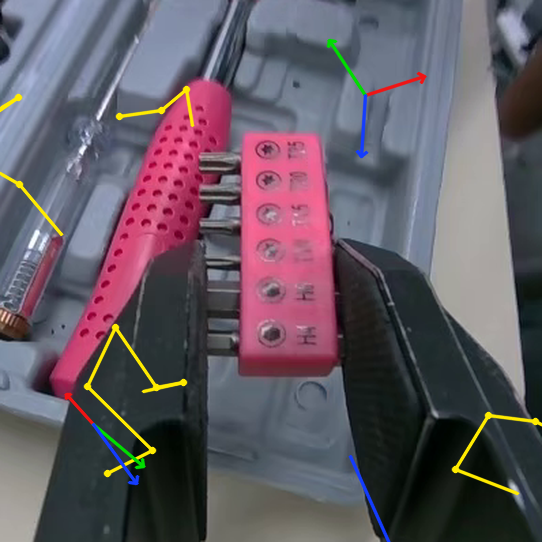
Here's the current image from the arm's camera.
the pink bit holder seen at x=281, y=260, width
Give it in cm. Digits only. 1.6
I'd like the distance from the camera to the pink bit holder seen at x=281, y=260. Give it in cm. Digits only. 9.5
